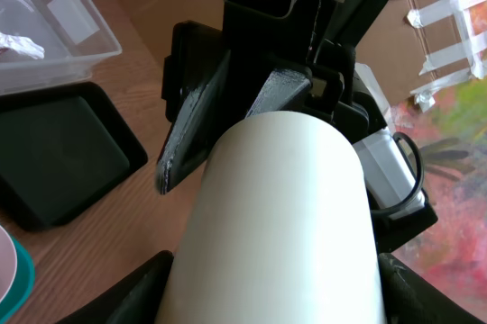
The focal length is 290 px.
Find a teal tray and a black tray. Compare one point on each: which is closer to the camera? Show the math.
Teal tray: pixel (19, 292), depth ≈ 33.8 cm
Black tray: pixel (63, 148), depth ≈ 48.1 cm
Depths: 33.8 < 48.1
Closer: teal tray
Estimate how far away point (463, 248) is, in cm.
117.6
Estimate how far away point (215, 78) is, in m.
0.134
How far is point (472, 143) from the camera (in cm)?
97.9
